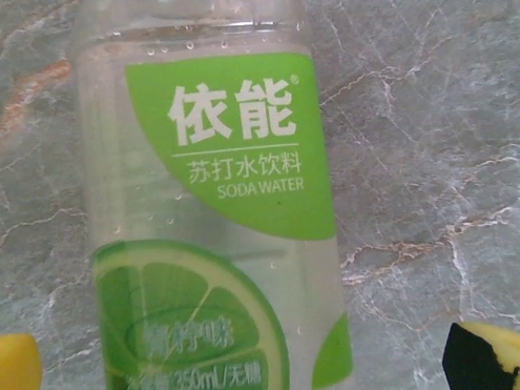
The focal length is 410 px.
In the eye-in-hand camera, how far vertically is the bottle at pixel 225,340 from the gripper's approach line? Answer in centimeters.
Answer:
1.0 cm up
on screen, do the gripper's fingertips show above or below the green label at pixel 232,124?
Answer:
below
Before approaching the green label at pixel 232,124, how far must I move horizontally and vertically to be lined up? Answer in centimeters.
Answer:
0.2 cm to the left / 4.7 cm up
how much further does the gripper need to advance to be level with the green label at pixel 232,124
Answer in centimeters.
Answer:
1.3 cm
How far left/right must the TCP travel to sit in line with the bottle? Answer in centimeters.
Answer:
0.3 cm to the left
